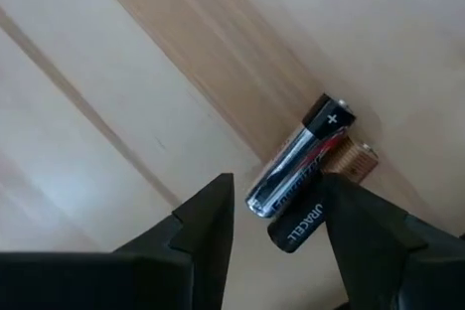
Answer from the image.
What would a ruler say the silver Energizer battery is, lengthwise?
~0.049m.

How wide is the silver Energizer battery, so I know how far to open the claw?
~0.014m.

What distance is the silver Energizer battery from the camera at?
~0.102m.

